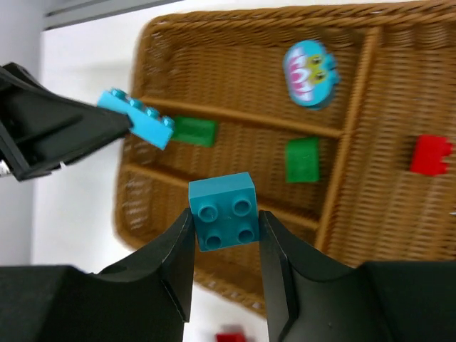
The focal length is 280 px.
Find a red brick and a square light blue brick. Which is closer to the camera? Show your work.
Red brick: pixel (429, 154), depth ~ 22.2 cm
Square light blue brick: pixel (224, 210), depth ~ 13.3 cm
Comparison: 13.3 < 22.2
Closer to the camera: square light blue brick
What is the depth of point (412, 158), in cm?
25.3
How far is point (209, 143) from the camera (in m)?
0.351
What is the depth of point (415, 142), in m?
0.251
